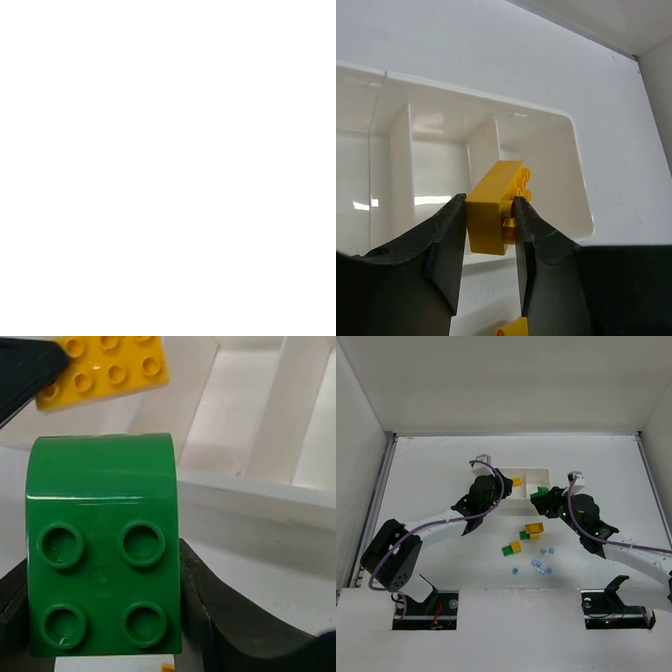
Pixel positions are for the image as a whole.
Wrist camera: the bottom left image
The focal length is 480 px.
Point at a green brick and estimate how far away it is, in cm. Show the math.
Position in the image: (103, 545)
Edges: (99, 437), (106, 656)
Span in pixels = sqrt((106 - 99)**2 + (656 - 437)**2) = 219 px
Real span ~ 4.6 cm
Distance from the camera = focal length * real span / span in pixels = 480 * 4.6 / 219 = 10.1 cm
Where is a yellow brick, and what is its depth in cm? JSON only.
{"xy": [103, 362], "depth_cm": 21.7}
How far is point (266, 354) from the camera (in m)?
0.34
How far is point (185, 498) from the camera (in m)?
0.32
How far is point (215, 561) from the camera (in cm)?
31.2
